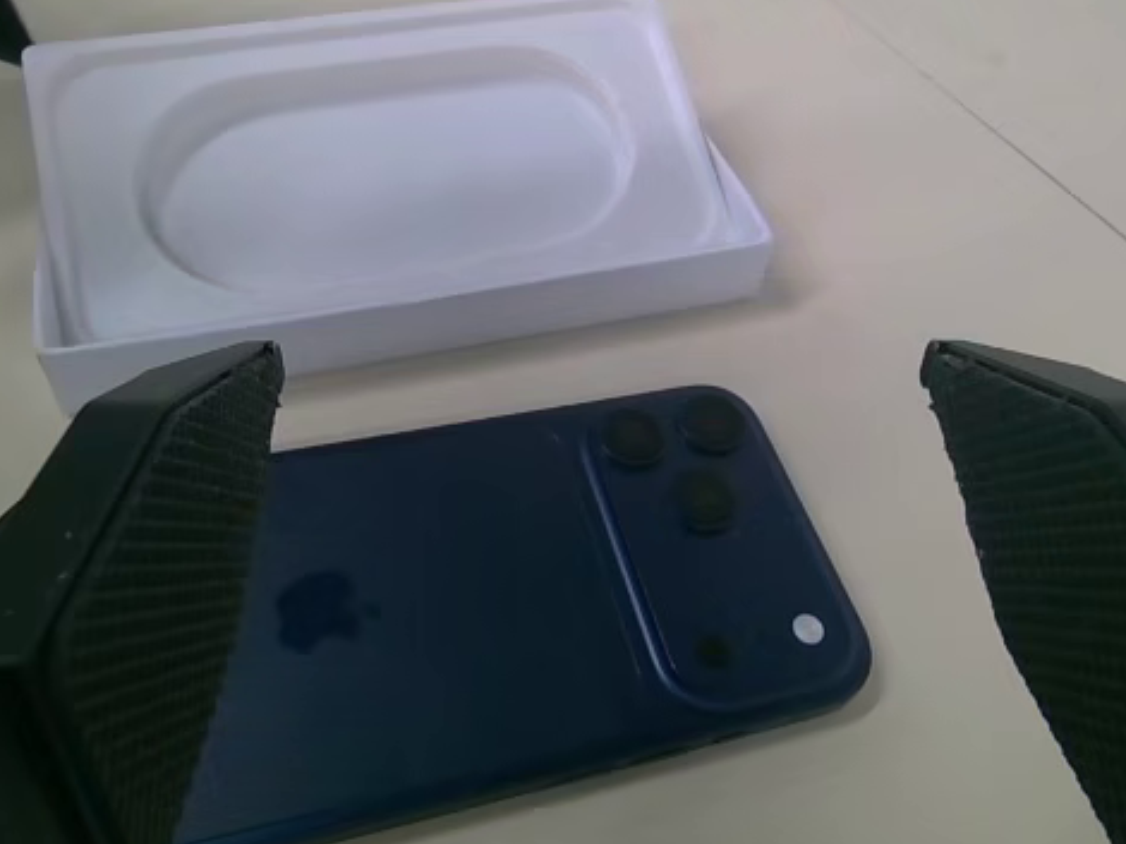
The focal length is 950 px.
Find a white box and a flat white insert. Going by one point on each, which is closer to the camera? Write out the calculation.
White box: pixel (442, 324), depth ≈ 22.2 cm
Flat white insert: pixel (391, 166), depth ≈ 25.8 cm
Compare the depths: 22.2 < 25.8
Closer to the camera: white box
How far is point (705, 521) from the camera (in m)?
0.19
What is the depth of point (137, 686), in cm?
6.4
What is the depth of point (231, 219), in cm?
24.1
